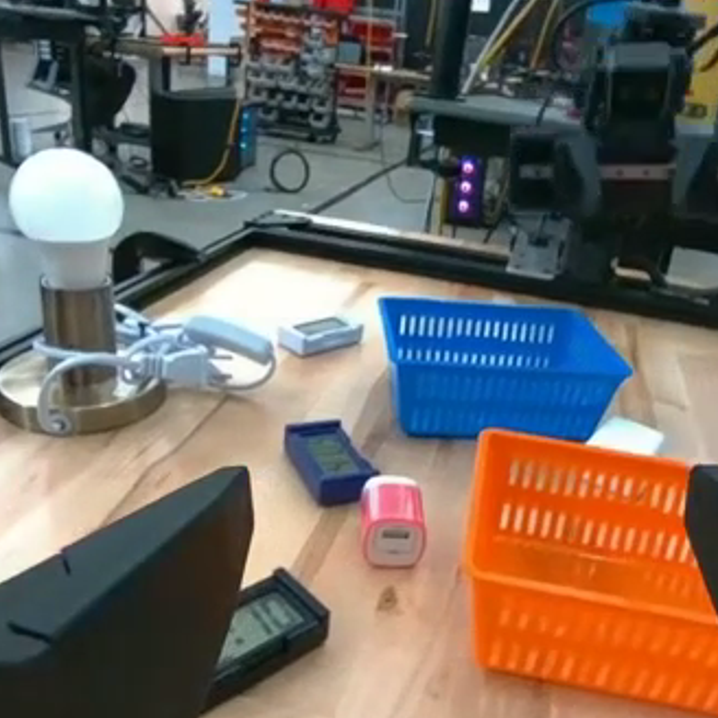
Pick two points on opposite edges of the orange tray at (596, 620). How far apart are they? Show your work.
Physical span ≈ 10.6 cm
Opposite edges: (604, 691), (645, 458)
Span in pixels = √((645 - 604)² + (691 - 458)²) = 237 px
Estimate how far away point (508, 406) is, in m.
0.443
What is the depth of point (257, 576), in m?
0.322
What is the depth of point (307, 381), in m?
0.504
